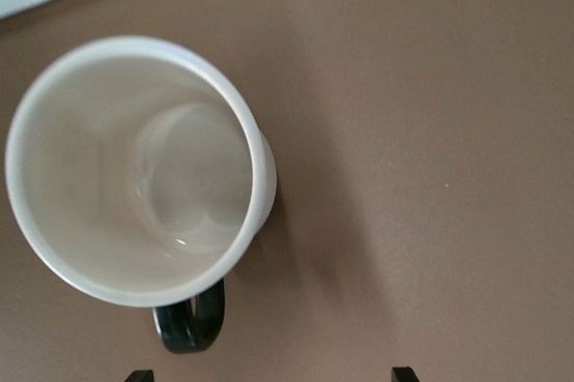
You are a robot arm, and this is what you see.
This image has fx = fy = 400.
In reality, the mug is 9.7 centimetres wide.
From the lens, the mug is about 22.8 centimetres away.
